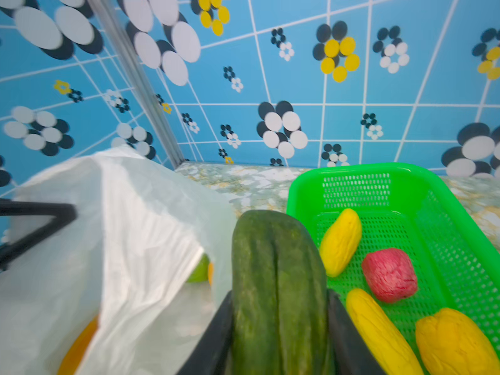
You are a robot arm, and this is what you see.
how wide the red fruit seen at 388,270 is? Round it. I'd put it at 7 cm.
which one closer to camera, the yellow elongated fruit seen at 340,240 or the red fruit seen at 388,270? Should be the red fruit.
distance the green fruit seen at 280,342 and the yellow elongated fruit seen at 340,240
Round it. Roughly 30 cm in a straight line.
